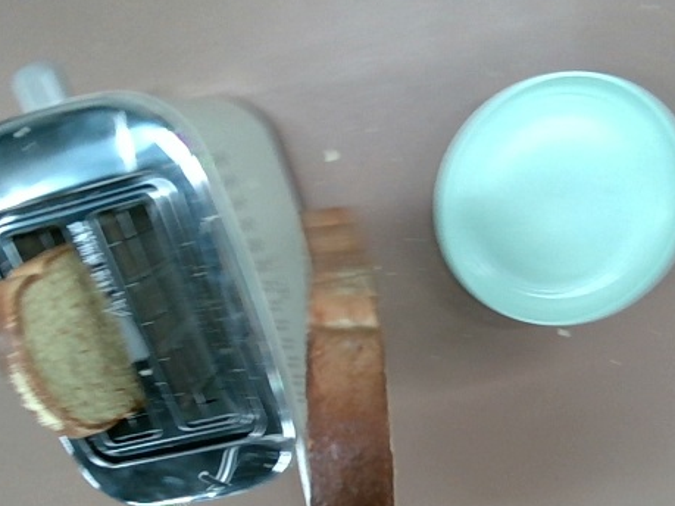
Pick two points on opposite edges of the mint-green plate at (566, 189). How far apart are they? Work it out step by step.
Actual span ≈ 19.9 cm
Edge pixels: (566, 72), (566, 324)
Apparent span = 324 - 72 = 252 px
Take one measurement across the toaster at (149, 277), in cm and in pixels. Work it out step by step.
Actual span ≈ 24.4 cm
Edge pixels: (77, 97), (235, 491)
Apparent span = √((235 - 77)² + (491 - 97)²) = 424 px
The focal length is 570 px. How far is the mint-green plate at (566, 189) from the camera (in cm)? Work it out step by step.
Depth = focal length · actual span / apparent span = 570 · 19.9 / 252 = 45.0 cm
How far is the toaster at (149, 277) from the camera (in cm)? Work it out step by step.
Depth = focal length · actual span / apparent span = 570 · 24.4 / 424 = 32.8 cm
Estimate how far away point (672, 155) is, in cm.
43.7
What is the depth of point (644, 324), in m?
0.51
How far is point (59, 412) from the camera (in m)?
0.31
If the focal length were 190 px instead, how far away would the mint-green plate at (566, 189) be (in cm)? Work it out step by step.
Depth = focal length · actual span / apparent span = 190 · 19.9 / 252 = 15.0 cm
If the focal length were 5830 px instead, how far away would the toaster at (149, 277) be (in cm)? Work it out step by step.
Depth = focal length · actual span / apparent span = 5830 · 24.4 / 424 = 335.5 cm
